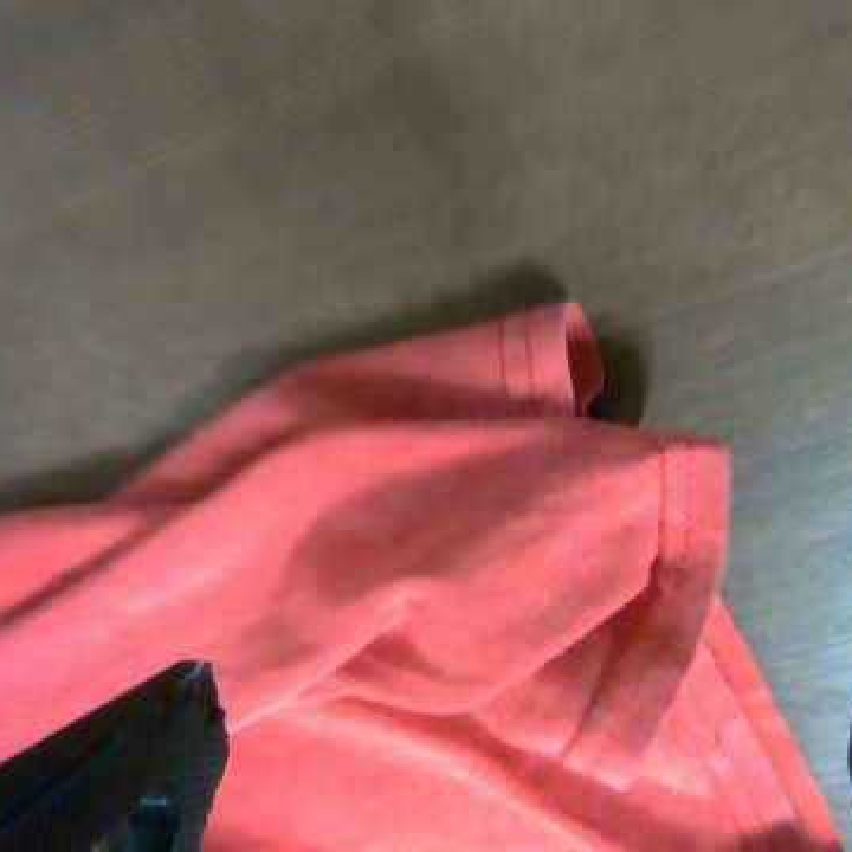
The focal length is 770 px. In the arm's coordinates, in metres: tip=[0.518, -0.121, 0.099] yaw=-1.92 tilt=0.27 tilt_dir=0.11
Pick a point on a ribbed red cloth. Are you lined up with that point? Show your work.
Ribbed red cloth: pixel (427, 552)
Where the gripper would land: (581, 521)
Error right in the picture ≈ -0.035 m
Error up in the picture ≈ -0.011 m
Picture right, in the arm's axes = (cos(yaw), sin(yaw)) = (cos(-1.92), sin(-1.92)) = (-0.342, -0.940)
Picture up, in the arm's axes = (-sin(yaw), cos(yaw)) = (0.940, -0.342)
Move = error right · picture right + error up · picture up = -0.035 · (-0.342, -0.940) + (-0.011) · (0.940, -0.342) = (0.002, 0.037) m
New position = tip + move = (0.518, -0.121) + (0.002, 0.037) = (0.520, -0.084) m
Distance to move = √(0.002² + 0.037²) = 0.037 m
Lined up (within 0.02 m)? 0.037 ≥ 0.02, so no
